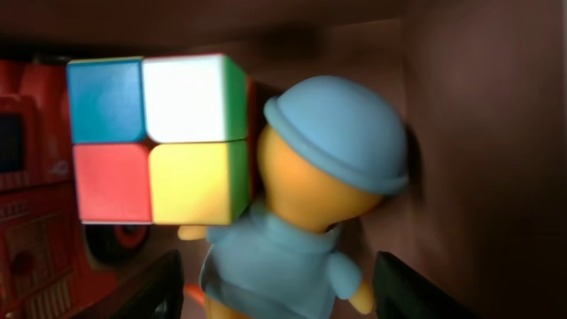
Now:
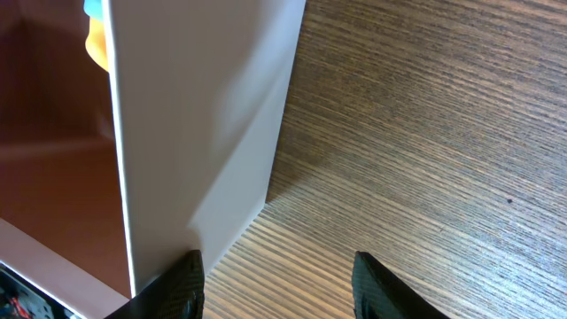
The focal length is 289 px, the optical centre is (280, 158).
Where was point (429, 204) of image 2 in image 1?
out of view
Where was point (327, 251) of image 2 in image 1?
out of view
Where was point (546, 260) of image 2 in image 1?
out of view
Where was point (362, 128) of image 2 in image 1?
out of view
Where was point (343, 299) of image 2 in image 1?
out of view
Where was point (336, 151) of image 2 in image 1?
out of view
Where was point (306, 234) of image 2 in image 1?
out of view
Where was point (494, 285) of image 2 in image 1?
out of view
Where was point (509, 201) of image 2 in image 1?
out of view
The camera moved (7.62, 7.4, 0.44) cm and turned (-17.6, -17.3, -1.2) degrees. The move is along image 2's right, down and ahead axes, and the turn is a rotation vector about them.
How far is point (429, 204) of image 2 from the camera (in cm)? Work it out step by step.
In image 1: out of view, so can't triangulate
Depth ≈ 13.0 cm
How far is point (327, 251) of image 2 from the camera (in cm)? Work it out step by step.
In image 1: out of view, so can't triangulate
Depth ≈ 16.3 cm
